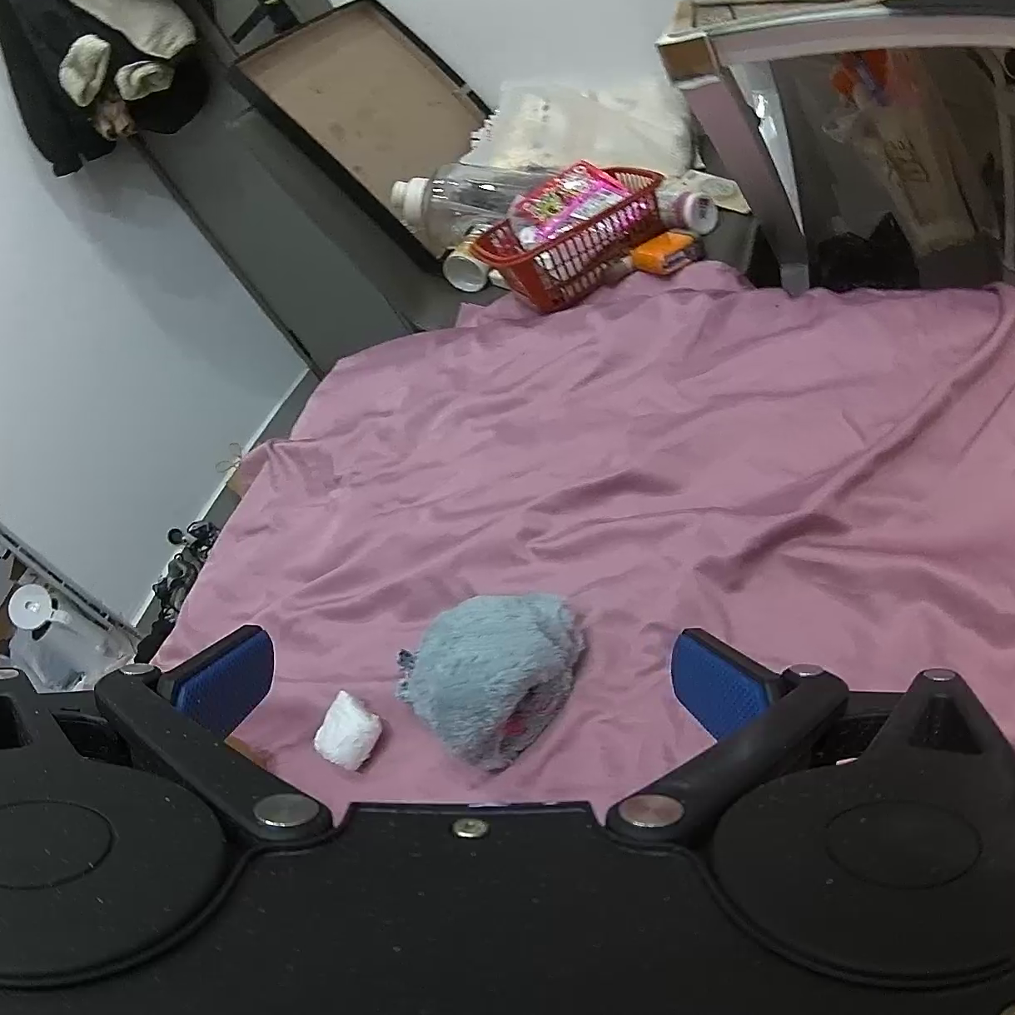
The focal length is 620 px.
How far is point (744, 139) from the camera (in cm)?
44.1
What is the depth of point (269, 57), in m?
0.666
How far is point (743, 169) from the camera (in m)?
0.493
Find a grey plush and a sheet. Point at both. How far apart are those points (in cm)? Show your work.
Grey plush: pixel (487, 679), depth ≈ 29.4 cm
Sheet: pixel (876, 486), depth ≈ 30.2 cm
Difference in the image plane ≈ 24.3 cm
Depth difference = 30.2 − 29.4 = 0.8 cm
Straight-line distance = √(difference in the image plane² + depth difference²) = √(24.3² + 0.8²) = 24.3 cm
